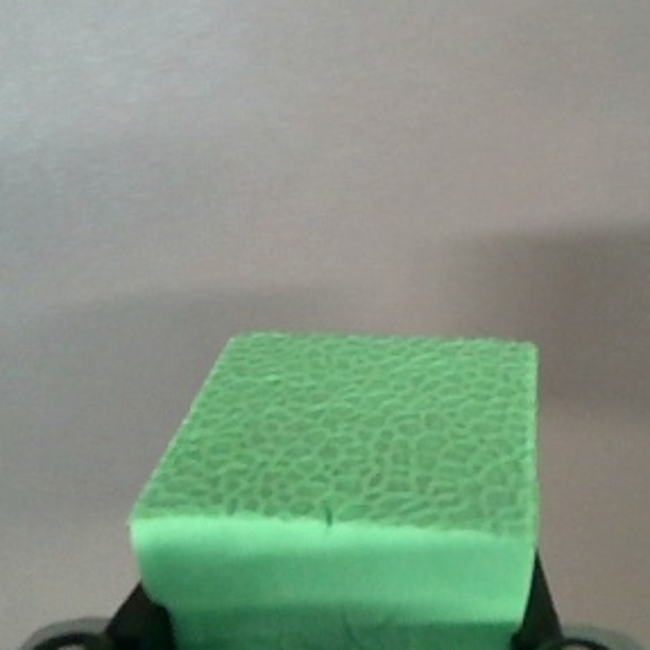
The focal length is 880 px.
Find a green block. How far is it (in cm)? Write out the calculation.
Pixel: (336, 519)
Edges: (141, 571), (528, 571)
Size in pixels = 528 − 141 = 387 px
Real size ≈ 5.6 cm
Distance = focal length × real size ÷ size in pixels = 880 × 5.6 ÷ 387 = 12.7 cm
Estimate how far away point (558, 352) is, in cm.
28.5
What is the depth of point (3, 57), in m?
0.28
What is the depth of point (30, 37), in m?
0.27
